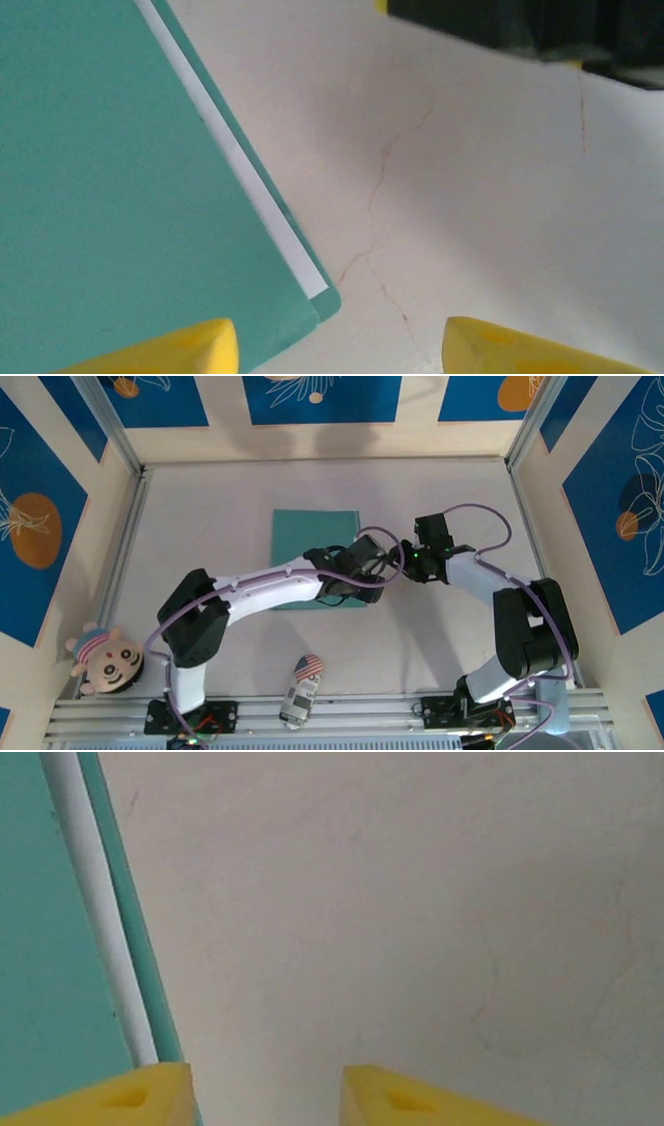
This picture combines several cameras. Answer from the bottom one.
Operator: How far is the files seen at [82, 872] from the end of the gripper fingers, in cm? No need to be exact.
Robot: 11 cm
